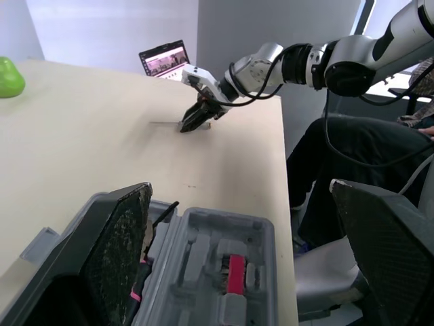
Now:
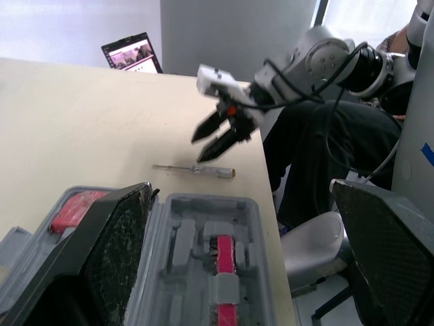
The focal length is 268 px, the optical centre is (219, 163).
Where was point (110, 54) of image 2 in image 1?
[147, 61]
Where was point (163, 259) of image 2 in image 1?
[175, 273]
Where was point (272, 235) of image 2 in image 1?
[286, 258]
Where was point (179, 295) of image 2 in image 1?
[187, 310]
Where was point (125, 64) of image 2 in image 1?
[159, 71]
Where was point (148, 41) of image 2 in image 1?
[183, 49]
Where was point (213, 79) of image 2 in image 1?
moved
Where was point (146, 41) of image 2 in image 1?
[181, 48]
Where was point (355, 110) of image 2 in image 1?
[388, 129]
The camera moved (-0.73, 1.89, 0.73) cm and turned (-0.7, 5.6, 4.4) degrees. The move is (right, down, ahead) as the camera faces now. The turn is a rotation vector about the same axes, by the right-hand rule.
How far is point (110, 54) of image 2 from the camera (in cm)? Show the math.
In image 1: (147, 61)
Lens distortion: small
With the camera's turn undone = (147, 61) rotated by (0.7, -5.6, -4.4) degrees = (110, 61)
Parallax in y = 61 - 54 = 7 px, too small to triangulate
Estimated depth: about 83.7 cm
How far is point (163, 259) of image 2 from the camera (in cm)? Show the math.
In image 1: (175, 273)
Lens distortion: small
With the camera's turn undone = (175, 273) rotated by (0.7, -5.6, -4.4) degrees = (157, 275)
Parallax in y = 275 - 259 = 16 px
Pixels from centre = 275 - 163 = 112 px
Depth = (focal length * move down - pixels from centre * move ahead) / parallax = (268 * 1.89 - 112 * 0.73) / 16 = (506.52 - 81.76) / 16 = 424.76 / 16 = 26.5 cm
